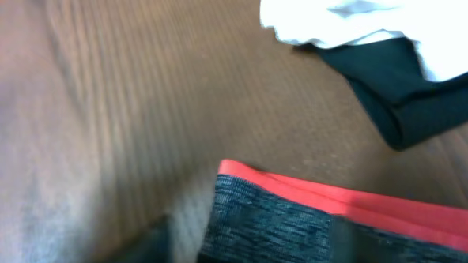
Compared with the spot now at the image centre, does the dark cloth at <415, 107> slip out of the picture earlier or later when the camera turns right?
Later
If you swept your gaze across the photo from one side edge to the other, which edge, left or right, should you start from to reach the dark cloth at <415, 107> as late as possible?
Left
